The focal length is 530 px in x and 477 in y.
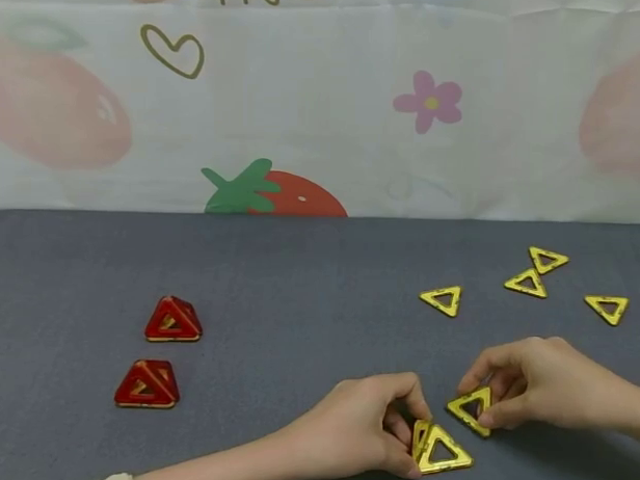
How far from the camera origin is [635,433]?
32.3 centimetres

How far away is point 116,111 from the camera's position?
58.5 cm

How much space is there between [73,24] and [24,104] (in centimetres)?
12.4

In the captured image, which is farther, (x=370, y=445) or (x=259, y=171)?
(x=259, y=171)

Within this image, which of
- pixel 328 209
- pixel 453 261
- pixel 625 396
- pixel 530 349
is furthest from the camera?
pixel 328 209

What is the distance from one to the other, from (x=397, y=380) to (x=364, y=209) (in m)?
0.291

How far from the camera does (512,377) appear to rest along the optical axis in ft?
1.358

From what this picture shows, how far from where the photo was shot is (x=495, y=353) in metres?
0.400

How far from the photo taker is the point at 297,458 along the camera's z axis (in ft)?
1.109

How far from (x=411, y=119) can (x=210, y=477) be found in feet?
1.339

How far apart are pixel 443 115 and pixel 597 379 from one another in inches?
13.03

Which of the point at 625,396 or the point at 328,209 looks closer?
the point at 625,396

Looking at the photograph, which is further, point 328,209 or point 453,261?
point 328,209

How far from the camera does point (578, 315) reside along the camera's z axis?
0.506m

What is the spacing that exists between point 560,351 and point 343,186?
13.24 inches

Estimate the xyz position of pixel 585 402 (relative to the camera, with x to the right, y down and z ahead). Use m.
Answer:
(0.183, 0.126, 0.340)

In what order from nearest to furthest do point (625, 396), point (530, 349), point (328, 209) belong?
point (625, 396) → point (530, 349) → point (328, 209)

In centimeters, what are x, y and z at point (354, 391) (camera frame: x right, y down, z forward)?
(2.4, 12.3, 38.5)

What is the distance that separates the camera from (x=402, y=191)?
0.622 meters

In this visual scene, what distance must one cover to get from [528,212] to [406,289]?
196 mm

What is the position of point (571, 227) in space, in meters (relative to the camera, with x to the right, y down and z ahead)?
(0.304, -0.019, 0.611)

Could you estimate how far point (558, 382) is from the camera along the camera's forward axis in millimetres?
357

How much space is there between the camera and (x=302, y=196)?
0.644m
